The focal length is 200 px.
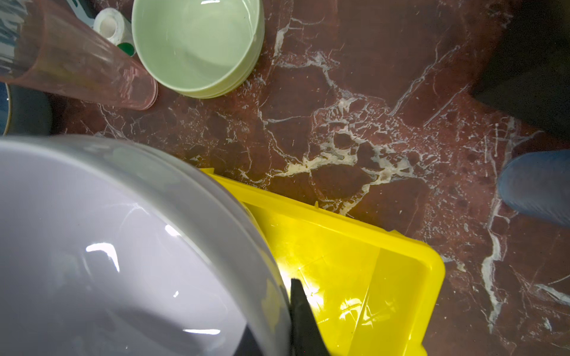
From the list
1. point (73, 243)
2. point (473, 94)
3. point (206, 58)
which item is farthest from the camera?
point (206, 58)

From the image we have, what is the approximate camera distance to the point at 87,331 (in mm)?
116

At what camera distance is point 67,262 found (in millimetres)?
107

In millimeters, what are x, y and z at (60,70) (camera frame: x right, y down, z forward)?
(-210, -93, 192)

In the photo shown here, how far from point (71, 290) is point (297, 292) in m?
0.127

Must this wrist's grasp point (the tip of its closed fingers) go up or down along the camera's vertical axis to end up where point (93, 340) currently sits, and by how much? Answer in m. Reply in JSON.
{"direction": "down", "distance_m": 0.041}

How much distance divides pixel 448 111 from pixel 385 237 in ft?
0.606

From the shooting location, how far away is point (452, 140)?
0.804ft

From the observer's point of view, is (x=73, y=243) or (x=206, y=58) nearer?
(x=73, y=243)

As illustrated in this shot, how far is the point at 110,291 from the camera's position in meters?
0.117

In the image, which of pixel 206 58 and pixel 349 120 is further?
pixel 206 58

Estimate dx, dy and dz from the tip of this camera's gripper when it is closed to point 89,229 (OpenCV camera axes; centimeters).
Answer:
(-9.7, -2.3, 0.9)

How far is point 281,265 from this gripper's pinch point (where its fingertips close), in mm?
199

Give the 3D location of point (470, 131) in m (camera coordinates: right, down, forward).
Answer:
(0.230, -0.048, 0.242)

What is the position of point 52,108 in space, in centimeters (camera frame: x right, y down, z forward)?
(-39.2, -10.6, 34.6)

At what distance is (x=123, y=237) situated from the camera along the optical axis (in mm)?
107

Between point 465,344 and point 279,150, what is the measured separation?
330mm

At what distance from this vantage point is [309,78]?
0.271m

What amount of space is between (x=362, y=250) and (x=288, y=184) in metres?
0.126

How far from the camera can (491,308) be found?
0.244 metres

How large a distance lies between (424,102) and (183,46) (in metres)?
0.331

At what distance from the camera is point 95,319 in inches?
4.65

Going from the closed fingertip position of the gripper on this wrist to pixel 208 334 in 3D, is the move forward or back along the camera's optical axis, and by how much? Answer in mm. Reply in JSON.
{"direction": "forward", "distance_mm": 22}

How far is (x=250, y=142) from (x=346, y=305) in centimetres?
24.6

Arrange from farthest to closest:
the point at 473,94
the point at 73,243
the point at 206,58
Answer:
the point at 206,58 → the point at 473,94 → the point at 73,243

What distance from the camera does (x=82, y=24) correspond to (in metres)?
0.208
